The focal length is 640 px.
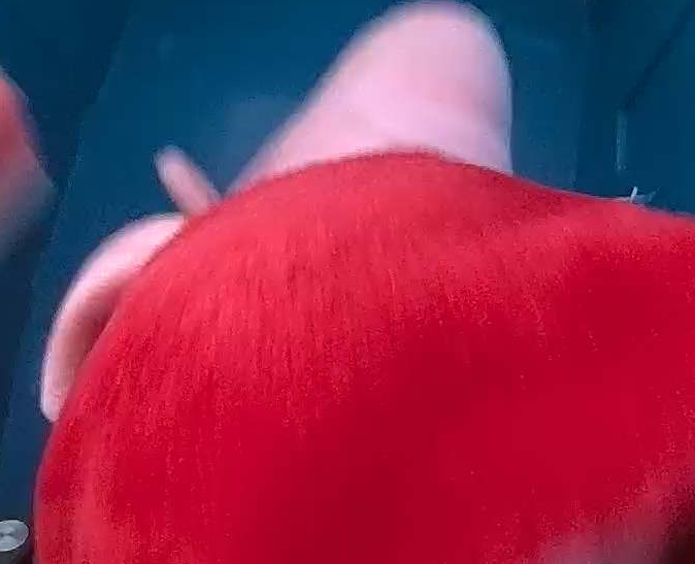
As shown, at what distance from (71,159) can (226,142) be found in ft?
0.339

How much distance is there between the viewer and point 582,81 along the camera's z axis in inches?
13.48

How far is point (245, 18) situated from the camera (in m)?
0.378

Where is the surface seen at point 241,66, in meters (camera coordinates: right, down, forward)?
(-0.065, -0.128, 0.370)

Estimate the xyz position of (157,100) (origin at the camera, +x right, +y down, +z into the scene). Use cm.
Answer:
(-11.8, -10.9, 37.3)

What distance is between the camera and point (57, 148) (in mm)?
358

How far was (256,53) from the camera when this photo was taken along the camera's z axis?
37.2 cm

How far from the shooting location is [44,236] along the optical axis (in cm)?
35.5

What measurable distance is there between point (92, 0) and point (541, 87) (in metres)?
0.281

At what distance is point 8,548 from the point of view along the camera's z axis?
84mm

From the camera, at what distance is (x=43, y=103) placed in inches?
13.39

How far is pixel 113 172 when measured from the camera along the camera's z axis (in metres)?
0.365

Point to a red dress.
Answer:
(458, 373)

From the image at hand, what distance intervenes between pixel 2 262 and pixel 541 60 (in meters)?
0.329
